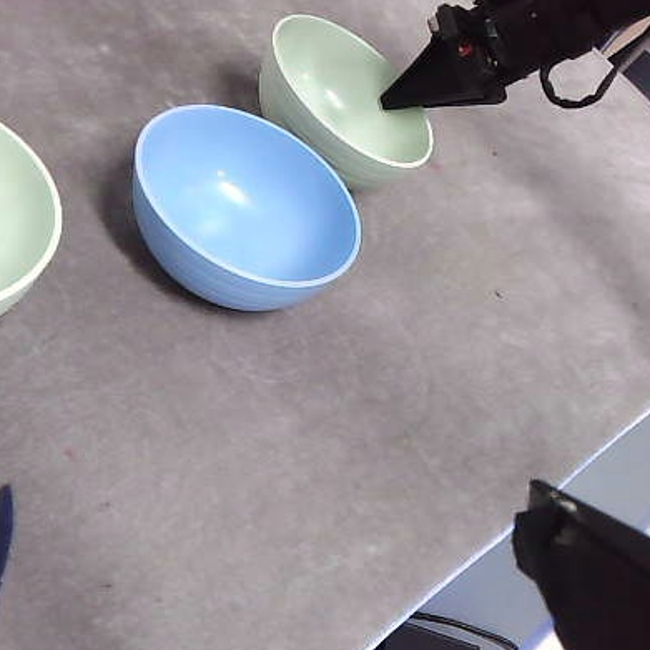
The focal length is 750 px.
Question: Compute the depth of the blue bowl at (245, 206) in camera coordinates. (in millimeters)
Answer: 483

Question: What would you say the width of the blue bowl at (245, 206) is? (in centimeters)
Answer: 13

